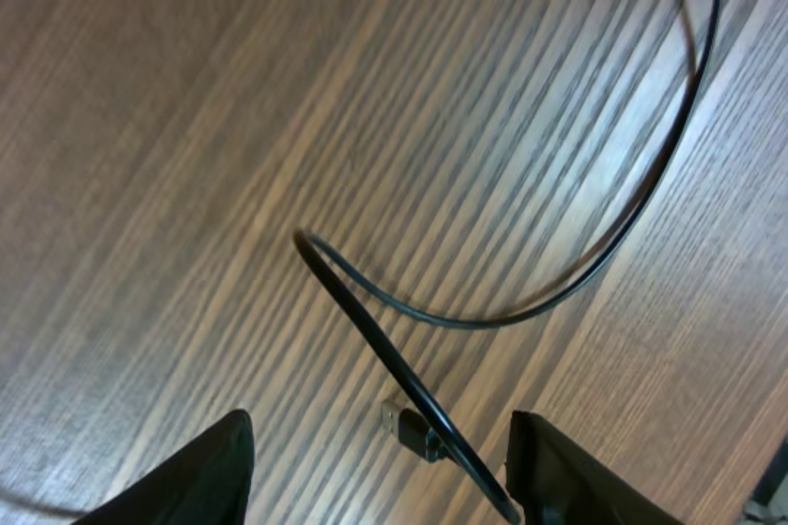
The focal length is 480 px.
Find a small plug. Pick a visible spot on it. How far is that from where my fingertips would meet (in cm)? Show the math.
Where the fingertips would meet: at (386, 434), depth ≈ 9.5 cm
Small plug: at (407, 425), depth ≈ 18.2 cm
Forward = object depth − fingertip depth = 18.2 − 9.5 = 8.7 cm
Right of the fingertips ≈ 0.8 cm
Down from the fingertips ≈ 2.8 cm
Straight-line distance = √(forward² + right² + down²) = √(8.7² + 0.8² + 2.8²) = 9.2 cm
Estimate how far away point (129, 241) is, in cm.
16.5
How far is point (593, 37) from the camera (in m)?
0.190
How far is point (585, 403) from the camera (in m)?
0.214
